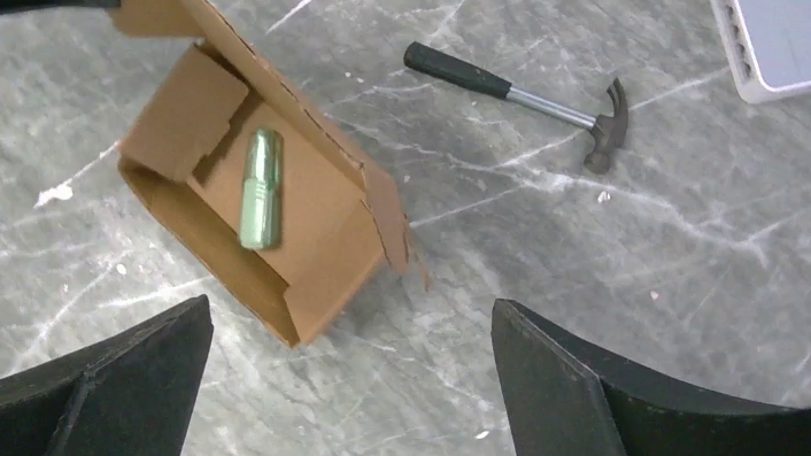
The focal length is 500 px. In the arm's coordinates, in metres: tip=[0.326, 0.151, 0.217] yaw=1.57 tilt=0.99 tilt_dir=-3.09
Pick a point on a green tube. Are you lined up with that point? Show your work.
Green tube: at (259, 232)
Spot straight below the gripper: (390, 309)
Offset right in the image ≈ -0.092 m
Offset up in the image ≈ 0.054 m
Image right, in the arm's axes = (cos(yaw), sin(yaw)) = (cos(1.57), sin(1.57)) = (0.001, 1.000)
Image up, in the arm's axes = (-sin(yaw), cos(yaw)) = (-1.000, 0.001)
Move = offset right · image right + offset up · image up = -0.092 · (0.001, 1.000) + 0.054 · (-1.000, 0.001) = (-0.054, -0.092) m
New position = tip + move = (0.326, 0.151) + (-0.054, -0.092) = (0.272, 0.059) m
Distance to move = √((-0.054)² + (-0.092)²) = 0.107 m
Lined up (within 0.02 m)? 0.107 ≥ 0.02, so no
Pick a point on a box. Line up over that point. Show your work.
Box: at (224, 95)
Spot straight below the gripper: (390, 309)
Offset right in the image ≈ -0.111 m
Offset up in the image ≈ 0.145 m
Image right, in the arm's axes = (cos(yaw), sin(yaw)) = (cos(1.57), sin(1.57)) = (0.001, 1.000)
Image up, in the arm's axes = (-sin(yaw), cos(yaw)) = (-1.000, 0.001)
Move = offset right · image right + offset up · image up = -0.111 · (0.001, 1.000) + 0.145 · (-1.000, 0.001) = (-0.145, -0.111) m
New position = tip + move = (0.326, 0.151) + (-0.145, -0.111) = (0.181, 0.040) m
Distance to move = √((-0.145)² + (-0.111)²) = 0.183 m
Lined up before moving (within 0.02 m)? 0.183 ≥ 0.02, so no
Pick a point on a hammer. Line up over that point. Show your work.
Hammer: at (424, 60)
Spot straight below the gripper: (390, 309)
Offset right in the image ≈ 0.026 m
Offset up in the image ≈ 0.181 m
Image right, in the arm's axes = (cos(yaw), sin(yaw)) = (cos(1.57), sin(1.57)) = (0.001, 1.000)
Image up, in the arm's axes = (-sin(yaw), cos(yaw)) = (-1.000, 0.001)
Move = offset right · image right + offset up · image up = 0.026 · (0.001, 1.000) + 0.181 · (-1.000, 0.001) = (-0.181, 0.026) m
New position = tip + move = (0.326, 0.151) + (-0.181, 0.026) = (0.145, 0.177) m
Distance to move = √((-0.181)² + 0.026²) = 0.183 m
Lined up before moving (within 0.02 m)? 0.183 ≥ 0.02, so no
